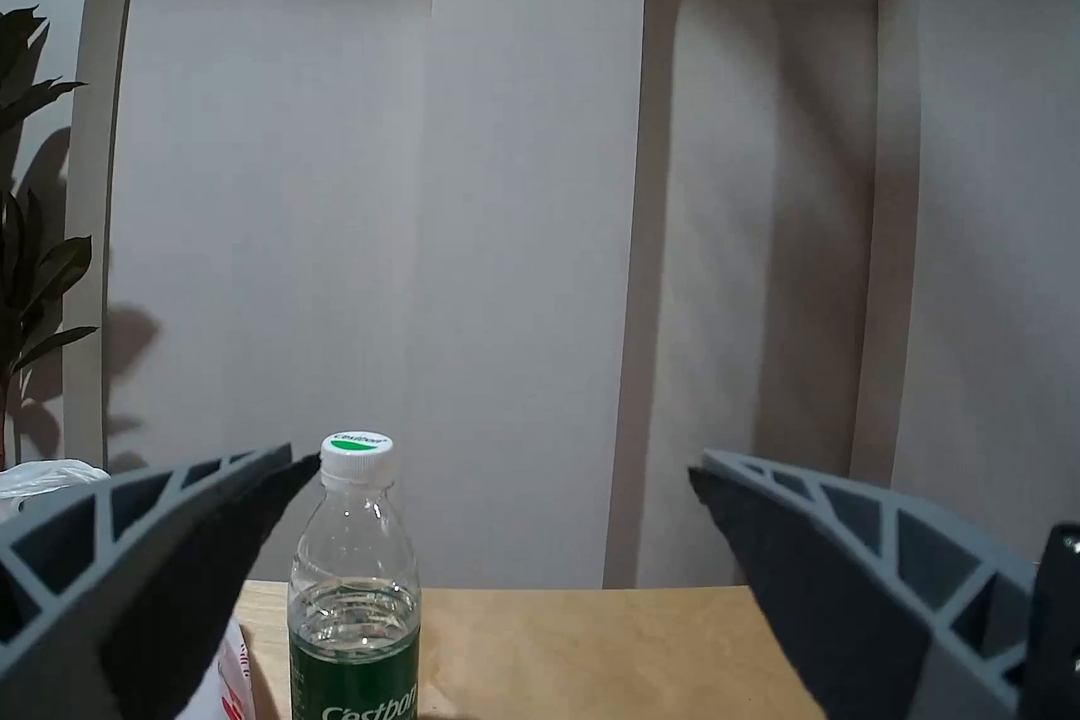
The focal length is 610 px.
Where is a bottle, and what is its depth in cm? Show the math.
Location: (355, 575)
Edge pixels: (288, 625), (419, 625)
Size in the image = 419 - 288 = 131 px
Actual size: about 5.8 cm
Distance from the camera = focal length * actual size / size in the image = 610 * 5.8 / 131 = 27.0 cm
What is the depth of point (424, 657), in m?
0.396
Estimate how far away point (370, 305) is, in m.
1.555
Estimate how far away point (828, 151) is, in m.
1.679
